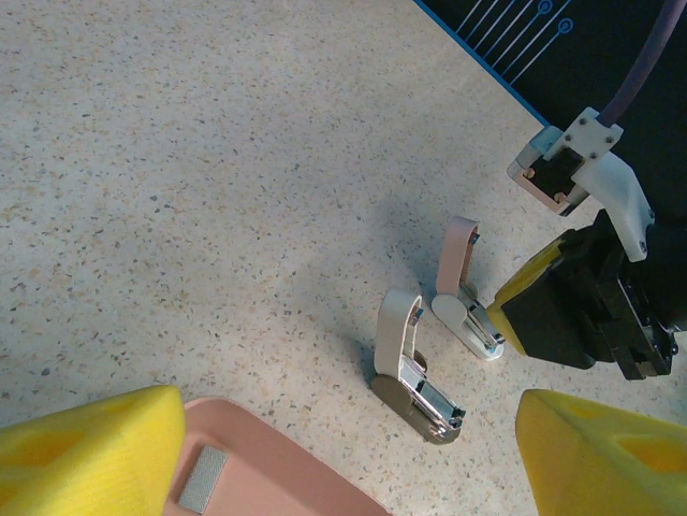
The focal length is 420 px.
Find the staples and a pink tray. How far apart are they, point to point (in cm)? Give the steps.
Staples: pixel (202, 477), depth ≈ 18.7 cm
Pink tray: pixel (269, 473), depth ≈ 19.8 cm
Offset across the image ≈ 2.9 cm
Depth offset = 19.8 - 18.7 = 1.1 cm
Distance = √(offset across the image² + depth offset²) = √(2.9² + 1.1²) = 3.1 cm
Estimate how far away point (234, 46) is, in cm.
35.5
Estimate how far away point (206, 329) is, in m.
0.23
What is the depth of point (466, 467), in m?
0.26
